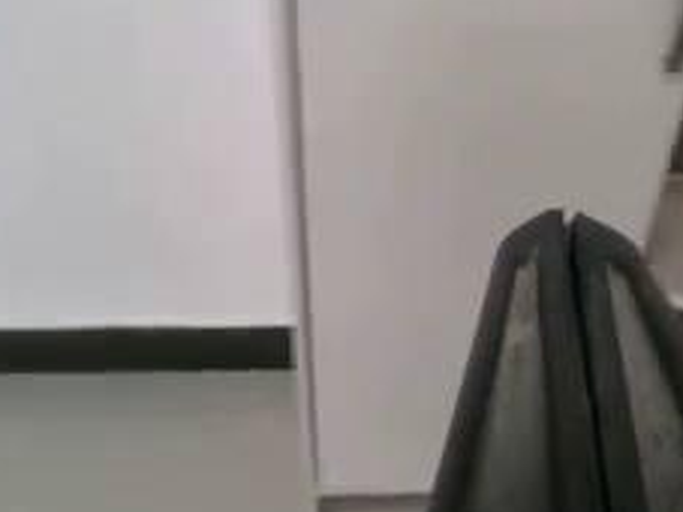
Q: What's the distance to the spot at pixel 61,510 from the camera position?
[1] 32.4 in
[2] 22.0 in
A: 1
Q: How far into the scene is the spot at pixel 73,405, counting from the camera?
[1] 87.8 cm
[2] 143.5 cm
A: 1
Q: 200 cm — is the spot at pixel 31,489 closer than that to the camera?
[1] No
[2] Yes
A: 2
